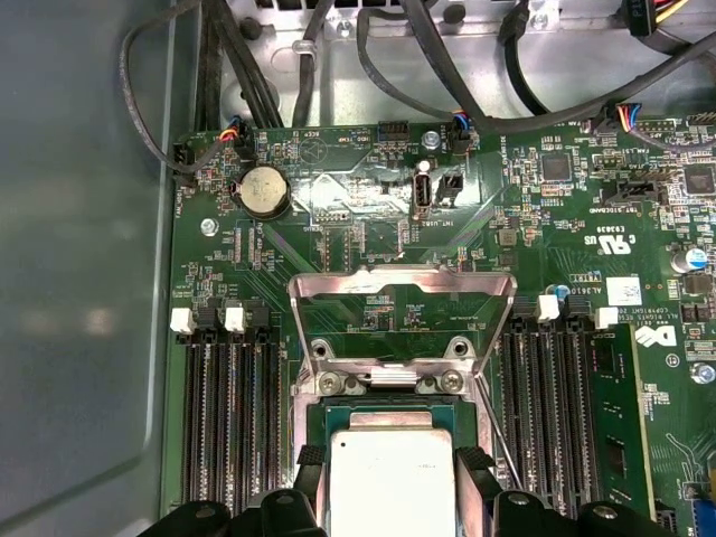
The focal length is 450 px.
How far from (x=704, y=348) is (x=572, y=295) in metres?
0.063

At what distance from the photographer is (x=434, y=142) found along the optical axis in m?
0.188

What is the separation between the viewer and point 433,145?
0.188 m

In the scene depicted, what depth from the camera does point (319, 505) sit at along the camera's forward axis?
0.122 metres

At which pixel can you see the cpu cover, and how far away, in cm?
(394, 366), 16.8 cm

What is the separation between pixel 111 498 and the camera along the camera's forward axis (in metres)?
0.144

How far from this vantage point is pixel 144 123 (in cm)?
16.0

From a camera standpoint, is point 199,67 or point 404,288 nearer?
point 404,288

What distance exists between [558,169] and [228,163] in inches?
5.51

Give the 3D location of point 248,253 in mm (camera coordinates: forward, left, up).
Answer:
(185, 45, 9)

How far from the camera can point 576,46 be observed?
0.208 m

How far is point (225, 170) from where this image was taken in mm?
191

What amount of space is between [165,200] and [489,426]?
0.159 meters

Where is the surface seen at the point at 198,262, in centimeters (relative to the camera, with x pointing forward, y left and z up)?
(18.5, 6.6, 0.5)

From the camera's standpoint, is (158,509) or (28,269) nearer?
(28,269)

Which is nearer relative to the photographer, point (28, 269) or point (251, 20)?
point (28, 269)

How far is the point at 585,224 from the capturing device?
0.181m
